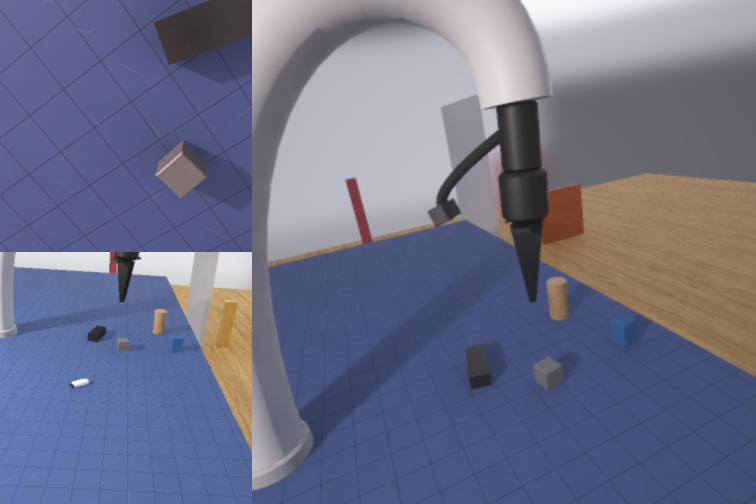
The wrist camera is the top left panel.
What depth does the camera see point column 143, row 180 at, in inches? About 10.7 in.
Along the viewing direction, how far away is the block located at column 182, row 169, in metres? About 0.230 m.
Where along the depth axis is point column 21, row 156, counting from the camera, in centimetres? About 29.0 cm.
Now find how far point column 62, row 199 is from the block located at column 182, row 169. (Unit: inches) About 4.9 in.
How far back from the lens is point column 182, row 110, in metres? About 0.246 m.
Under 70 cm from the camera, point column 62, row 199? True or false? True.
